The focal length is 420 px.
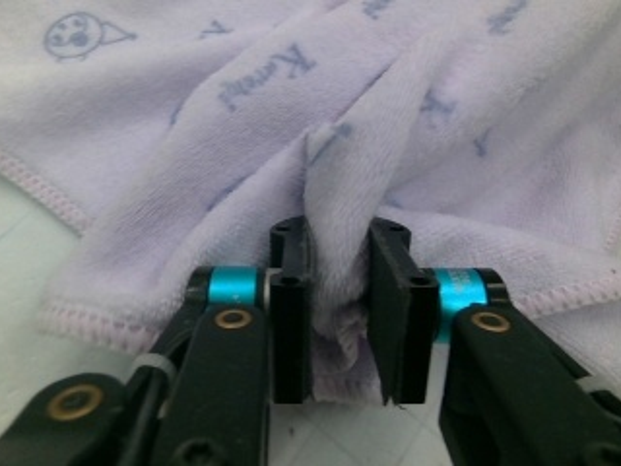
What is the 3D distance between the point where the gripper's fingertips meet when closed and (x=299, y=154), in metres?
0.030

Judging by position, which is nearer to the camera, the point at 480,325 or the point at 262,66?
the point at 480,325

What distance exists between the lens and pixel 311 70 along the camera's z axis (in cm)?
12.5

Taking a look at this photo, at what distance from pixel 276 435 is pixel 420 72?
0.109 meters

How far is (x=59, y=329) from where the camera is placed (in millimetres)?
98

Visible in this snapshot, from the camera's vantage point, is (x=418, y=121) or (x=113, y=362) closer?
(x=113, y=362)

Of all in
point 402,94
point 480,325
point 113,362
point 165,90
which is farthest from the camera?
point 165,90

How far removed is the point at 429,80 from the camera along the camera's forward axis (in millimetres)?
124

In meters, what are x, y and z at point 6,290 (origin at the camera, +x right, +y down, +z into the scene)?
(-0.085, 0.016, 0.114)

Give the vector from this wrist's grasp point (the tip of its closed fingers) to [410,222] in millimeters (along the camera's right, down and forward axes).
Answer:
(23, -11, 8)

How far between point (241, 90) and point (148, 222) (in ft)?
0.148

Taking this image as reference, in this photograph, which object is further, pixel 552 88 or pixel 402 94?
pixel 552 88

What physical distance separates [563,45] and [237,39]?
0.354ft

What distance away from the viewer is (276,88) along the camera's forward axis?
4.71 inches

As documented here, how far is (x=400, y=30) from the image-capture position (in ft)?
0.455

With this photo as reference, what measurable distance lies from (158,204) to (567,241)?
124mm

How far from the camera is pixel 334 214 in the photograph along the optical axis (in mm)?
101

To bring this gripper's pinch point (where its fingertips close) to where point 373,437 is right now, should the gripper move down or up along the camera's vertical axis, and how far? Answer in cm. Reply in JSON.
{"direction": "down", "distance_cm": 4.9}

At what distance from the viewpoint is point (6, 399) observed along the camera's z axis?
10.5cm

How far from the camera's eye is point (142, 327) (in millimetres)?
91

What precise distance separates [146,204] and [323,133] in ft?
0.160

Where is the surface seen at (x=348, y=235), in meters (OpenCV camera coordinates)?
(0.009, 0.001, 0.099)

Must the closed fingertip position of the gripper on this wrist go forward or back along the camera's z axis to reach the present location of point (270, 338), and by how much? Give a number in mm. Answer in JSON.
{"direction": "back", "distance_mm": 38}

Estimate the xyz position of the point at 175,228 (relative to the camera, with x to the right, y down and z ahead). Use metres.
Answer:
(-0.035, -0.001, 0.107)

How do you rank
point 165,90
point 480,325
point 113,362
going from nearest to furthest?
1. point 480,325
2. point 113,362
3. point 165,90

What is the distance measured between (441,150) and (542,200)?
47 mm

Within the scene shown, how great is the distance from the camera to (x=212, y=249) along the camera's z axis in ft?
0.328
